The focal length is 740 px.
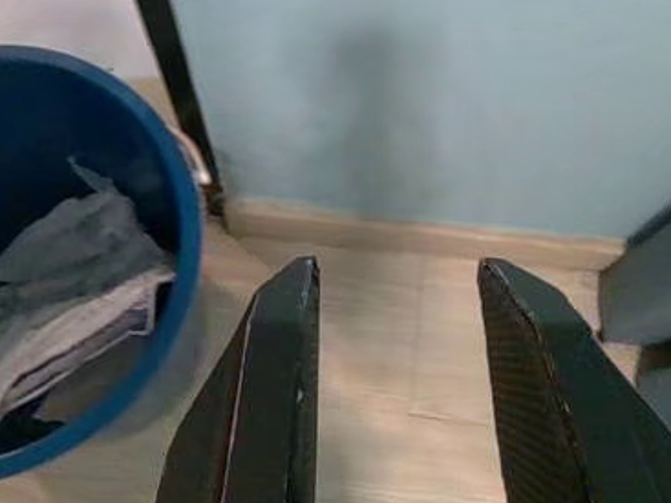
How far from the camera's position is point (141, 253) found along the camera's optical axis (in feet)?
2.333

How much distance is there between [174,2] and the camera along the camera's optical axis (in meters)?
0.446

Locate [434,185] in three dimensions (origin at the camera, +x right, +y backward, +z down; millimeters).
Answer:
(88, -664, -59)

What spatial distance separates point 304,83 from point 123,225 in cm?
28.8

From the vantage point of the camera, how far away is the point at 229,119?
583 millimetres

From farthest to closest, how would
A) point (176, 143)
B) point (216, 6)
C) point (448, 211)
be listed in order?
point (448, 211)
point (176, 143)
point (216, 6)

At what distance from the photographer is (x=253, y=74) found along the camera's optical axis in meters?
0.514

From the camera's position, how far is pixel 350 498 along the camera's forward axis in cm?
74.9

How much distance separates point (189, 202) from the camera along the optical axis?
514mm

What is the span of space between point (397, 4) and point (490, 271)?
0.343m

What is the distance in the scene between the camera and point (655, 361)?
787 millimetres

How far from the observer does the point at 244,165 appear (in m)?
0.671

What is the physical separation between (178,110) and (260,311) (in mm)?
516

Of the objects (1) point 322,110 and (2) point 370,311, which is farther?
(2) point 370,311

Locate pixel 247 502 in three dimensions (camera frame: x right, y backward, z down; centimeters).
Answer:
(-0.8, -6.7, 2.2)

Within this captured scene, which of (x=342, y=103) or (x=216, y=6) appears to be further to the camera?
(x=342, y=103)

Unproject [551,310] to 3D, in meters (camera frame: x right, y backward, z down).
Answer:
(0.026, -0.091, 0.007)

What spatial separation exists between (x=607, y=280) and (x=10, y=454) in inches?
23.46

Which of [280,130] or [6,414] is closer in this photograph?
[6,414]

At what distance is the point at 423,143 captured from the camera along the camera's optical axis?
0.581 m

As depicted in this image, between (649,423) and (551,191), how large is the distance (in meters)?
0.592

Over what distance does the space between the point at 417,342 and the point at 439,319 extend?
0.114ft

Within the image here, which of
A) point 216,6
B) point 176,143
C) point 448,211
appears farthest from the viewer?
point 448,211
